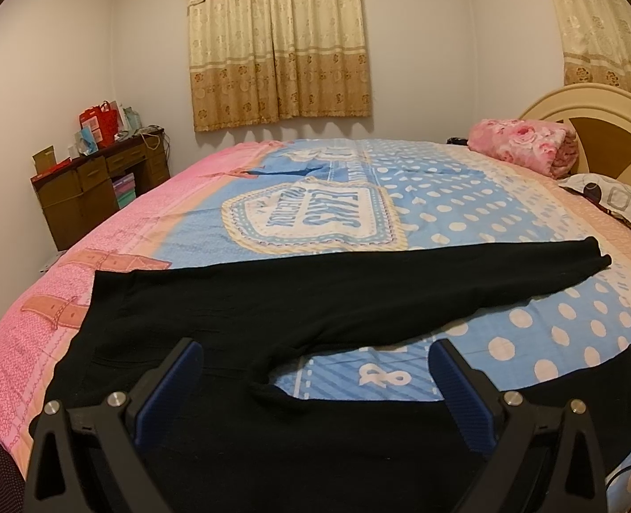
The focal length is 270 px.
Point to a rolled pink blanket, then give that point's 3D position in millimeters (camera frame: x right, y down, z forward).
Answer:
(522, 146), at (921, -496, 873)

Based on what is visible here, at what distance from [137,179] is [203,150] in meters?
0.644

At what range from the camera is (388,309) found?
9.74 inches

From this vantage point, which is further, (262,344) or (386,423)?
(262,344)

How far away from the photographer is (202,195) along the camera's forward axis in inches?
22.24

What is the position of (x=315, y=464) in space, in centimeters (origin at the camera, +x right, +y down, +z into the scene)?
(0.0, 13.5, 13.8)

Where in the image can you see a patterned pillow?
(625, 203)

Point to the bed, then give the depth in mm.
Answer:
(412, 172), 720 mm

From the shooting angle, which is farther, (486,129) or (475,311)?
(486,129)

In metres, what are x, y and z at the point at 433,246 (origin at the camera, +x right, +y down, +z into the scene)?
(0.175, -0.015, 0.377)

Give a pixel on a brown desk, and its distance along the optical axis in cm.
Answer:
(100,182), 130.7 cm

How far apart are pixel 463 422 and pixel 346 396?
0.137 m

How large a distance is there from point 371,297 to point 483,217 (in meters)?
0.332

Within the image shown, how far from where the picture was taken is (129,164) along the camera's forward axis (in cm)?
162.4

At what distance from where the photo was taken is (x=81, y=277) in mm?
305

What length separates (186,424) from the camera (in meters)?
0.160

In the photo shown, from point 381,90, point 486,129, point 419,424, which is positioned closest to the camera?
point 419,424

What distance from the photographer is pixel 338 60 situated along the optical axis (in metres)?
1.698

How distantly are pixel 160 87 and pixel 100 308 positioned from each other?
8.204 feet

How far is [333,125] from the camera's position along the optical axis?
6.715ft

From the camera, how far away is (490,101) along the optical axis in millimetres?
1565

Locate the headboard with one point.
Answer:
(611, 136)
